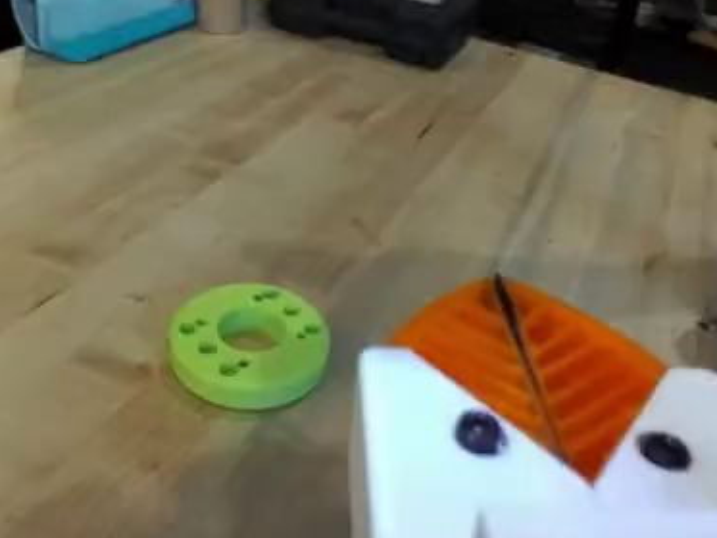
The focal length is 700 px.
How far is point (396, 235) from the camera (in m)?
0.540
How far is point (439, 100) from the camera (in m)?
0.776
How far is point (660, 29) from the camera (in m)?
1.499
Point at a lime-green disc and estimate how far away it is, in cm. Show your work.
Position in the image: (248, 379)
Opposite edges: (170, 345), (329, 345)
Size in the image = 329 - 170 = 159 px
Actual size ≈ 8.9 cm
Distance = focal length * actual size / size in the image = 700 * 8.9 / 159 = 39.2 cm
